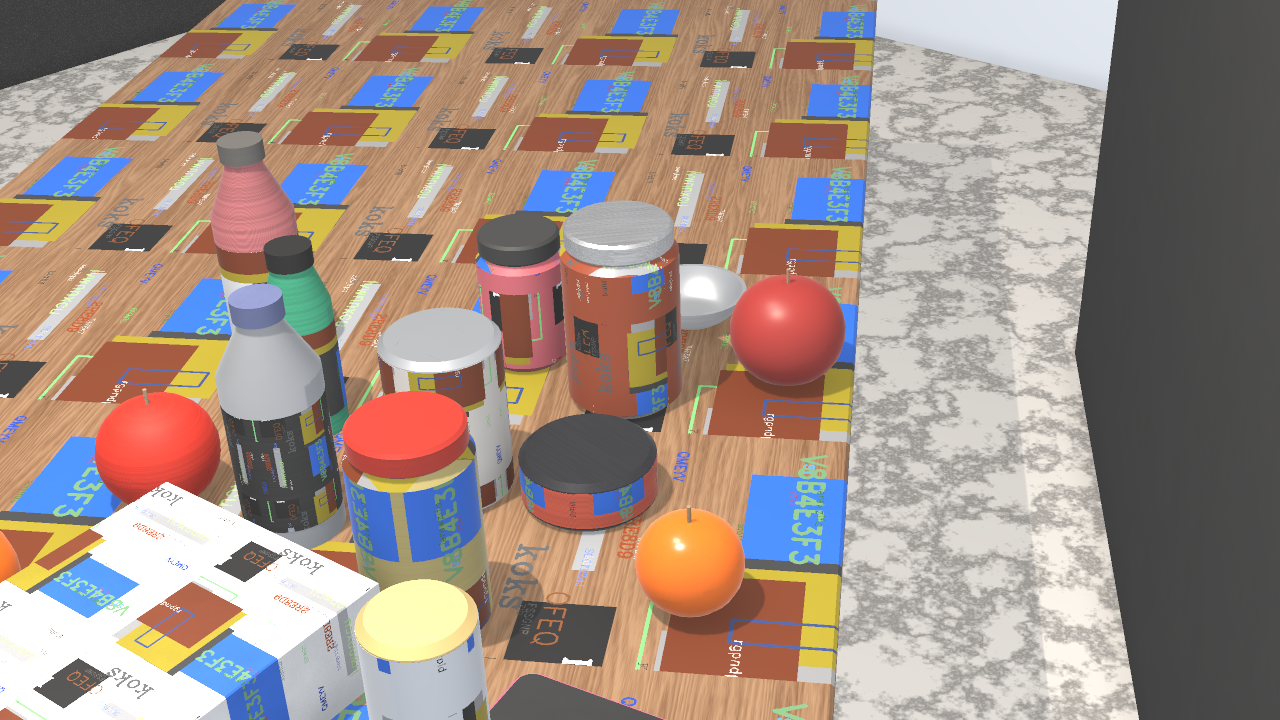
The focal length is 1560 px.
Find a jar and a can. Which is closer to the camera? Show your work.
Jar: at (523, 288), depth: about 106.1 cm
Can: at (588, 472), depth: about 93.0 cm
Compare the depths: 93.0 < 106.1
Answer: can
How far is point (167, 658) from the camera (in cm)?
76.1
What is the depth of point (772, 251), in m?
1.25
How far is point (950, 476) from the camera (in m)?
2.02
